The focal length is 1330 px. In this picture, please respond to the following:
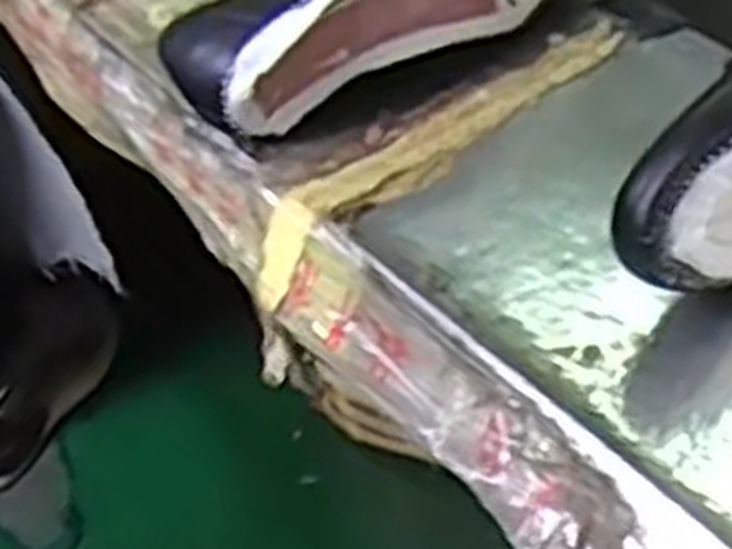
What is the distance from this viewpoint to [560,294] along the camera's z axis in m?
0.551

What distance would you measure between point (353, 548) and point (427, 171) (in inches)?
28.78

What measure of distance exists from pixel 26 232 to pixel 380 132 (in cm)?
72.5

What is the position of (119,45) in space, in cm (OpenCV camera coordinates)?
(-13.0, -12.1, 73.0)

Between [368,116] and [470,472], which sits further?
[368,116]

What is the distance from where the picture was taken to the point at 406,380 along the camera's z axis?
1.796 feet

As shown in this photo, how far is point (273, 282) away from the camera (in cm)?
61.9

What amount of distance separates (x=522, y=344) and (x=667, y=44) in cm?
21.2

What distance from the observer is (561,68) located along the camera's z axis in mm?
658

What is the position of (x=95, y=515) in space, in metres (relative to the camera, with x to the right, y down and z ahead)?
(-0.268, 0.241, 1.355)

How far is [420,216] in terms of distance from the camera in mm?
595

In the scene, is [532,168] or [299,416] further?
[299,416]

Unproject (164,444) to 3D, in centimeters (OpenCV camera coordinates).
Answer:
(-20.7, 17.7, 140.5)

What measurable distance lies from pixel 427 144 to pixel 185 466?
2.695ft

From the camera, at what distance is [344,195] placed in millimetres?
604

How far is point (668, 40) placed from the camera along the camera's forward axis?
66.2 centimetres

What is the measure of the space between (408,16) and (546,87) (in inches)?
3.05

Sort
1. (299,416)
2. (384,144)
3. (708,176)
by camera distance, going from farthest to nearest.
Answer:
1. (299,416)
2. (384,144)
3. (708,176)

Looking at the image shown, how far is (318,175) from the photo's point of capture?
614mm

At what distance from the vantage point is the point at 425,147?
62.9cm

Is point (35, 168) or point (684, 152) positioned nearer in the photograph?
point (684, 152)

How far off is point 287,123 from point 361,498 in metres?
0.746

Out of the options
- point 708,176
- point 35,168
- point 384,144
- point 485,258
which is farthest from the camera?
point 35,168
